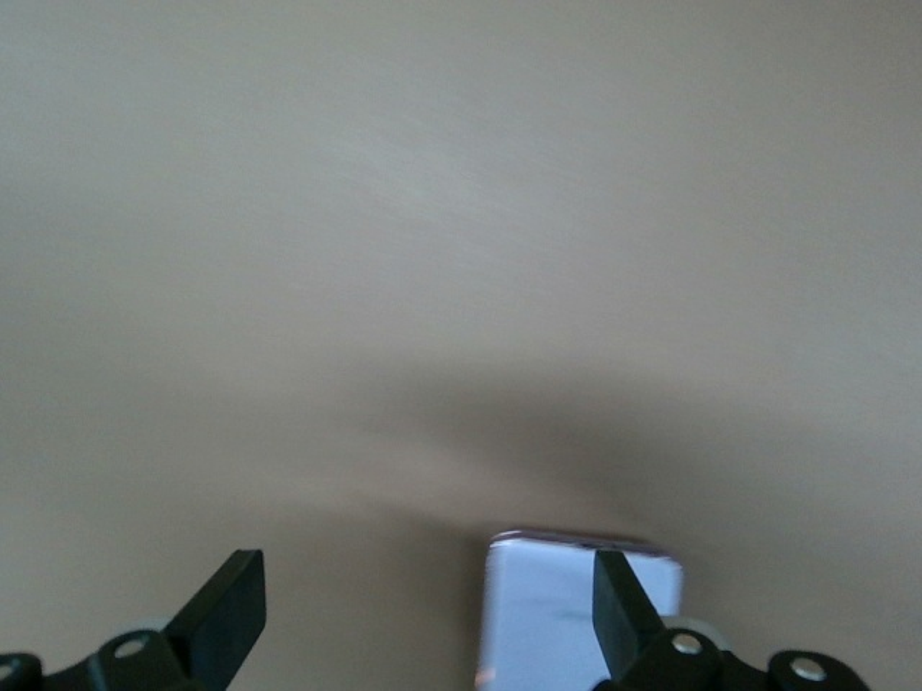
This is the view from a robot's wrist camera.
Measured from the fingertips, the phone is 10 cm away.
